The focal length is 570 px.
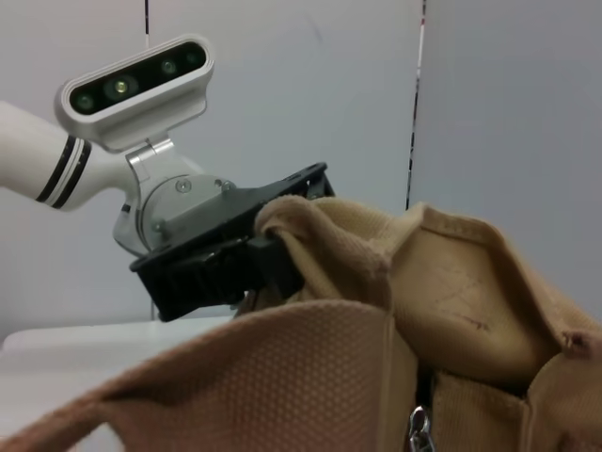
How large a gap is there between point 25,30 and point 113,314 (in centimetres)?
38.9

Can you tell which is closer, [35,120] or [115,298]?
[35,120]

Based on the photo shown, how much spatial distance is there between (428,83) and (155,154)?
0.599 m

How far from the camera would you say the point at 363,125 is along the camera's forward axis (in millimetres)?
872

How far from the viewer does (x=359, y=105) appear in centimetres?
86.2

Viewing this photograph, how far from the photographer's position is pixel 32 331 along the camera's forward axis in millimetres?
778

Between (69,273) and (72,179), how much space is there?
1.268 feet

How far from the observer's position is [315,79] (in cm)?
82.9

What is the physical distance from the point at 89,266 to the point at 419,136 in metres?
0.524

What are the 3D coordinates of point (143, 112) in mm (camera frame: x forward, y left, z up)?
(334, 95, 67)

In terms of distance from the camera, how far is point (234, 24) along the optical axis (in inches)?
30.50

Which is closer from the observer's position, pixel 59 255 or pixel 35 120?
pixel 35 120

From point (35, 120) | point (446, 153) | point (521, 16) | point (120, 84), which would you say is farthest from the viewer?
point (446, 153)

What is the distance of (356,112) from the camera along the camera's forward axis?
86.2 cm

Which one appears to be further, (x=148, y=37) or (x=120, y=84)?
(x=148, y=37)

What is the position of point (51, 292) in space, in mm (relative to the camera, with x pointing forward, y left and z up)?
(780, 348, -88)

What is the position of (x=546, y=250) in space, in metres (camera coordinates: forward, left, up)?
(0.663, -0.275, -0.027)

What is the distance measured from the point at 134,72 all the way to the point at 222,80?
48.2 cm

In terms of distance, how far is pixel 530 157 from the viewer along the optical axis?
2.227 ft

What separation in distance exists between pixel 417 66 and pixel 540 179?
11.89 inches

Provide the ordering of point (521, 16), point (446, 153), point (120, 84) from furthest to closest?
point (446, 153)
point (521, 16)
point (120, 84)

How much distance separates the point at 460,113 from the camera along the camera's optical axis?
79.5cm

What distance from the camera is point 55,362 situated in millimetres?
710
